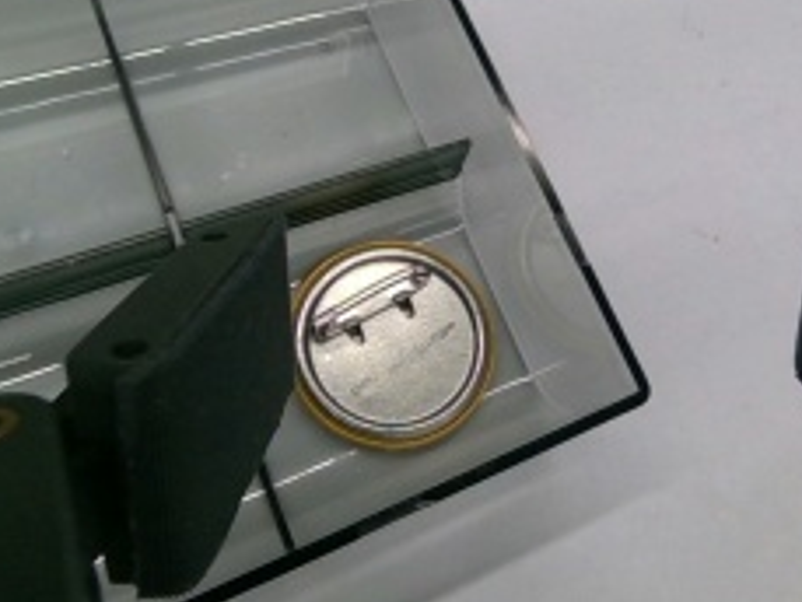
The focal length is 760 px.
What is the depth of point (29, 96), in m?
0.159
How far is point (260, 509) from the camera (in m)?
0.145
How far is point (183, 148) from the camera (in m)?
0.164
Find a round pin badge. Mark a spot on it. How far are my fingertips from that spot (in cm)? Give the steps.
Where the fingertips would meet: at (566, 299), depth ≈ 11.2 cm
Round pin badge: at (390, 316), depth ≈ 16.2 cm
Ahead = object depth - fingertip depth = 16.2 - 11.2 = 5.0 cm
Right of the fingertips ≈ -3.3 cm
Down from the fingertips ≈ 0.7 cm
Total distance = √(ahead² + right² + down²) = √(5.0² + (-3.3)² + 0.7²) = 6.0 cm
